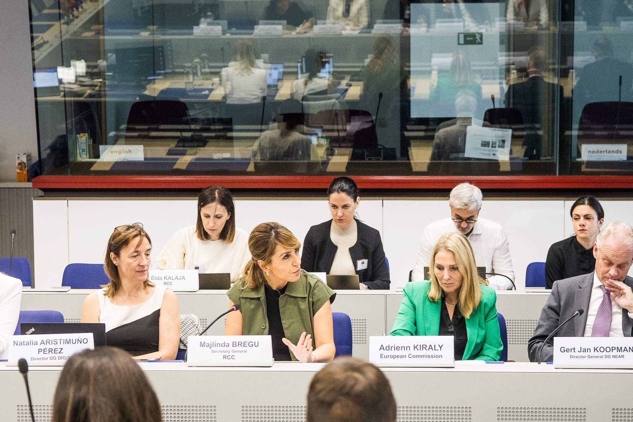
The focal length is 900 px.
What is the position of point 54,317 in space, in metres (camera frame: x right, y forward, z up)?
(-1.17, 4.18, -0.48)

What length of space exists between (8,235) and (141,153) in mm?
1330

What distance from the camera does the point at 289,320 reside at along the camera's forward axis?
3.91 meters

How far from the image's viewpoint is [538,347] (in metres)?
3.66

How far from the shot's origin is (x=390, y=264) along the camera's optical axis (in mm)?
6667

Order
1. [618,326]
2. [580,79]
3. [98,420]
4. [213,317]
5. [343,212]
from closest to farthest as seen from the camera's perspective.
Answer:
[98,420]
[618,326]
[213,317]
[343,212]
[580,79]

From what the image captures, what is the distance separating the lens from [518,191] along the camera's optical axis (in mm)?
6544

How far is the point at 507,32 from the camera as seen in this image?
668cm

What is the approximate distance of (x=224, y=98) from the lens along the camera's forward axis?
6.97m

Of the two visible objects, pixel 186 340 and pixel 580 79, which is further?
pixel 580 79

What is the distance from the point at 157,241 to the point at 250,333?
311 centimetres

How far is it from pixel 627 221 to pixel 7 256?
4.66 metres

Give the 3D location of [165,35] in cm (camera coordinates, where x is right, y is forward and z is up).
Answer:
(-113, 699, 133)

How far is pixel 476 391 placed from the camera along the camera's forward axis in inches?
115

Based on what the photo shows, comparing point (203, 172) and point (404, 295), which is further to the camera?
point (203, 172)

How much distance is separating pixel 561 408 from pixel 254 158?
4349 millimetres

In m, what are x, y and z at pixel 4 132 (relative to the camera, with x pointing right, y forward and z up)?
(-2.58, 7.76, 0.65)

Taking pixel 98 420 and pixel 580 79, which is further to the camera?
pixel 580 79

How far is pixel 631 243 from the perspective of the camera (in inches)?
144

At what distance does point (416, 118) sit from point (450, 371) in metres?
4.09

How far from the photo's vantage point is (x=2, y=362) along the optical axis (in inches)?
123

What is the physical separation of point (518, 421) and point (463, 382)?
22cm

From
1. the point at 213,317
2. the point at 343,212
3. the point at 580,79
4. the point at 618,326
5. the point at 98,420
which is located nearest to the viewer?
the point at 98,420
